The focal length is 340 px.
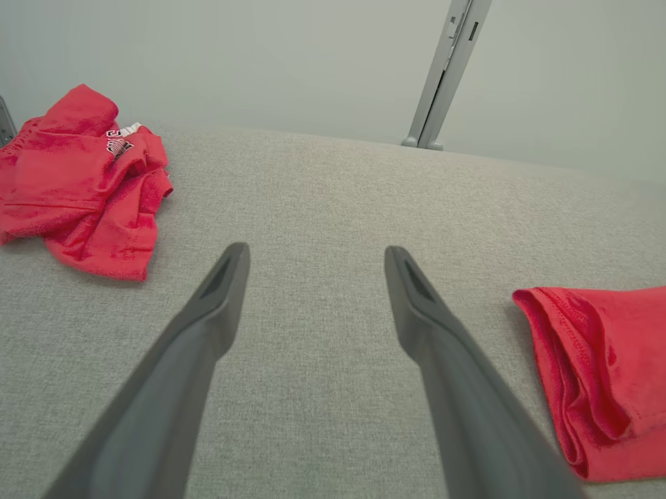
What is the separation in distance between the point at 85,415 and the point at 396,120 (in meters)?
0.803

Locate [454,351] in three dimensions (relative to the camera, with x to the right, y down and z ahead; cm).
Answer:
(2.5, 2.1, 7.3)

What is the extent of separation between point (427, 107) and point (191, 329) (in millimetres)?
841

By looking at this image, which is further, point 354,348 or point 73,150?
point 73,150

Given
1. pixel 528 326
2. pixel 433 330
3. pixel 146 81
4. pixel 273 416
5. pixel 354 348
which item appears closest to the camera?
pixel 433 330

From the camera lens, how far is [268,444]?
0.597 feet

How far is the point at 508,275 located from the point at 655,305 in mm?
102

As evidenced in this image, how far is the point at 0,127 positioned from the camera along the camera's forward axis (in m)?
0.685

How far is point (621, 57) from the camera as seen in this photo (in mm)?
730

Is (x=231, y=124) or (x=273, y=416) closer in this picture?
(x=273, y=416)

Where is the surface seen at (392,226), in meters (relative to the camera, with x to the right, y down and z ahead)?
(0.055, -0.022, 0.321)

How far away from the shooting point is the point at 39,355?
7.25 inches

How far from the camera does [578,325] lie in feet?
0.797

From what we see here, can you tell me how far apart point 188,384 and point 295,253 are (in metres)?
0.210

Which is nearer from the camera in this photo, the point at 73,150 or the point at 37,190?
the point at 37,190

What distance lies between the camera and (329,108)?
2.535 ft

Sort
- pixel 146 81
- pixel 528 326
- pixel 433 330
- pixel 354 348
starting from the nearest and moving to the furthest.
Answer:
pixel 433 330 < pixel 354 348 < pixel 528 326 < pixel 146 81

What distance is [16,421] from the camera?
16.2 centimetres

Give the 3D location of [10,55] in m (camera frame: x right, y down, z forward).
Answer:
(-0.682, -0.412, 0.620)

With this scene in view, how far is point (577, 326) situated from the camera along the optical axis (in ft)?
0.797

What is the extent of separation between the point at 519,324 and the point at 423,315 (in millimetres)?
223

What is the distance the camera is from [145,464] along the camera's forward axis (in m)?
0.052

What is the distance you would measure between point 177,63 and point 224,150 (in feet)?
1.482
